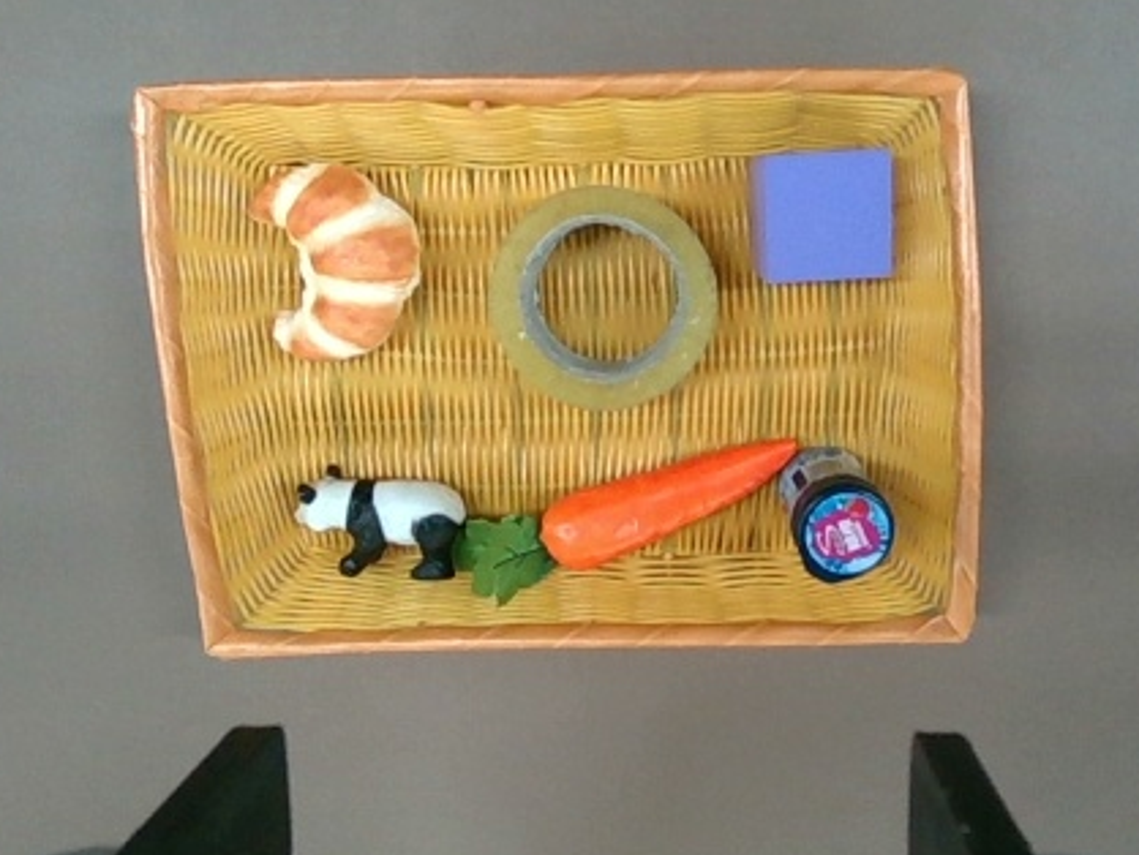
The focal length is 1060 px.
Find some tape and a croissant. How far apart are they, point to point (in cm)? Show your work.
Tape: at (606, 385), depth ≈ 52.8 cm
Croissant: at (358, 240), depth ≈ 51.4 cm
Offset in the image plane ≈ 13.9 cm
Depth offset = 52.8 − 51.4 = 1.4 cm
Straight-line distance = √(offset in the image plane² + depth offset²) = √(13.9² + 1.4²) = 14.0 cm
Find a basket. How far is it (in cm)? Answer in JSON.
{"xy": [865, 368], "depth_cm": 57.5}
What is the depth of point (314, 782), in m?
0.617
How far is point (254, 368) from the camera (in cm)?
56.1
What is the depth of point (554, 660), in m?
0.607
